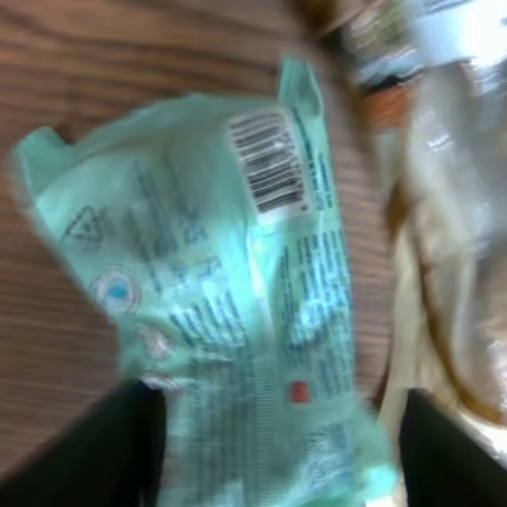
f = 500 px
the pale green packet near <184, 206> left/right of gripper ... Left.
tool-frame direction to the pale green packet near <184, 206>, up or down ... Up.
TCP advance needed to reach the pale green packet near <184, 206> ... 42 mm.
